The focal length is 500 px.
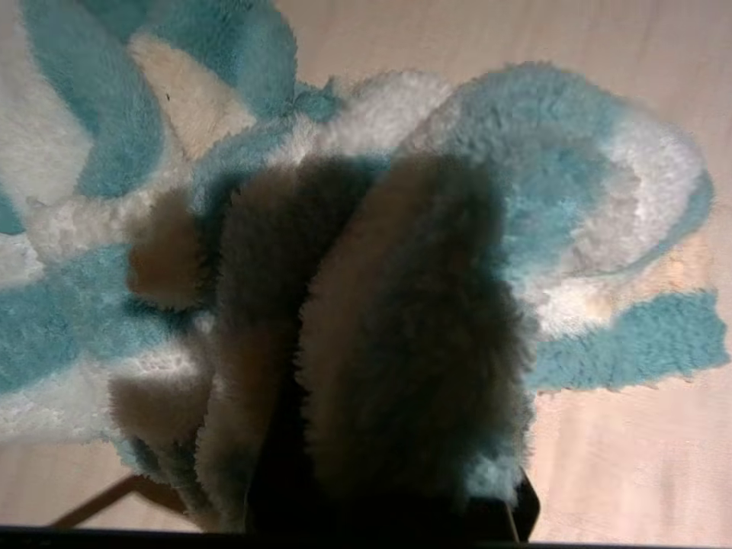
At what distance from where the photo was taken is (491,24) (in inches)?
7.49

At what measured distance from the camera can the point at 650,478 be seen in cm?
18.8

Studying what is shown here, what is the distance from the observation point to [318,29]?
18.4 centimetres

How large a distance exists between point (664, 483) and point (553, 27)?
17.3 centimetres

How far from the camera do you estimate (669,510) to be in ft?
0.621

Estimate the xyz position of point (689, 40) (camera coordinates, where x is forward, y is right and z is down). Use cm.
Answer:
(19.7, 12.0, -8.8)

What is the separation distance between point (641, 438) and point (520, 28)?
0.157 m

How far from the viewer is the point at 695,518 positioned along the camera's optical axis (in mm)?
191

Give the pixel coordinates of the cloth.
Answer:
(58, 228)

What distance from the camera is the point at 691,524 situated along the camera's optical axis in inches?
7.52

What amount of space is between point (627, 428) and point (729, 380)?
0.141 feet

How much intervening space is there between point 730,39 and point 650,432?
15.0 cm

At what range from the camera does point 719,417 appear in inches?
7.54

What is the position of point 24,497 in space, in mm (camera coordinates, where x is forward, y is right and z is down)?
(168, -126, 82)

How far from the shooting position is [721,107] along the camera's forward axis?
0.198 meters
